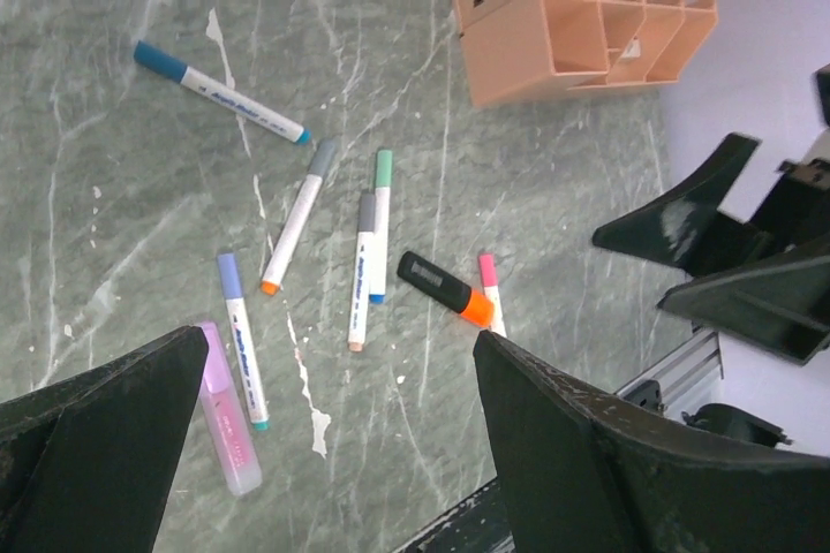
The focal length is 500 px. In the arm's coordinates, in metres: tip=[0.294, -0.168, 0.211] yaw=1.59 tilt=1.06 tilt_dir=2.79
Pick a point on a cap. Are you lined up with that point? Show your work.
Cap: at (225, 259)
Going straight down, the gripper lands at: (176, 322)
Gap right in the picture ≈ 0.028 m
Gap up in the picture ≈ 0.041 m
Picture right, in the arm's axes = (cos(yaw), sin(yaw)) = (cos(1.59), sin(1.59)) = (-0.019, 1.000)
Picture up, in the arm's axes = (-sin(yaw), cos(yaw)) = (-1.000, -0.019)
Move = gap right × picture right + gap up × picture up = 0.028 × (-0.019, 1.000) + 0.041 × (-1.000, -0.019) = (-0.042, 0.027) m
New position = tip + move = (0.294, -0.168) + (-0.042, 0.027) = (0.252, -0.141) m
Distance to move = √((-0.042)² + 0.027²) = 0.050 m
Lined up (within 0.02 m)? 0.050 ≥ 0.02, so no
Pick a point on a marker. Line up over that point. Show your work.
Marker: at (150, 57)
Going straight down, the gripper lands at: (176, 322)
Gap right in the picture ≈ -0.025 m
Gap up in the picture ≈ 0.163 m
Picture right, in the arm's axes = (cos(yaw), sin(yaw)) = (cos(1.59), sin(1.59)) = (-0.019, 1.000)
Picture up, in the arm's axes = (-sin(yaw), cos(yaw)) = (-1.000, -0.019)
Move = gap right × picture right + gap up × picture up = -0.025 × (-0.019, 1.000) + 0.163 × (-1.000, -0.019) = (-0.163, -0.028) m
New position = tip + move = (0.294, -0.168) + (-0.163, -0.028) = (0.131, -0.196) m
Distance to move = √((-0.163)² + (-0.028)²) = 0.165 m
Lined up already (within 0.02 m)? 0.165 ≥ 0.02, so no
